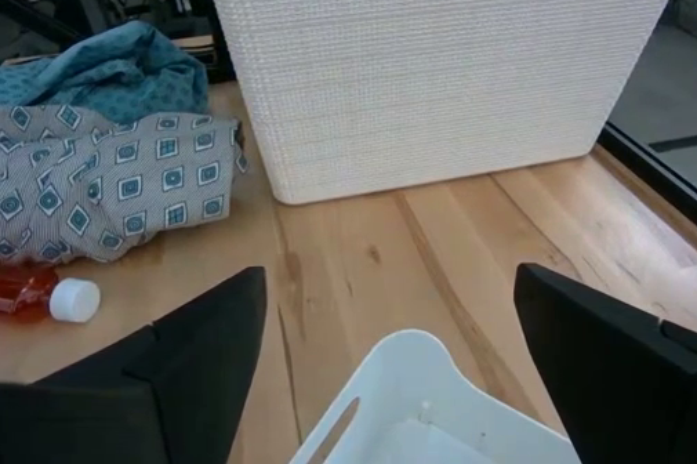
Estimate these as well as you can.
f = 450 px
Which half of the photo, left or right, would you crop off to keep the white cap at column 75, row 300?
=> Right.
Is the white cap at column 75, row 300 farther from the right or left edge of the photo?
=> Right.
